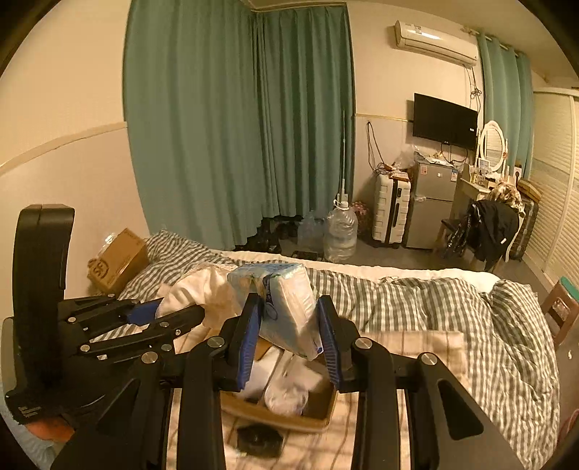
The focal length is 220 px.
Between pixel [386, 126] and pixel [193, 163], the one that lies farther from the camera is pixel [386, 126].
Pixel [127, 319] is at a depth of 14 centimeters.
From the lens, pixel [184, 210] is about 114 centimeters away.
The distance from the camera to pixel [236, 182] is 169 centimeters.
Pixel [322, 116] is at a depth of 192 centimeters.
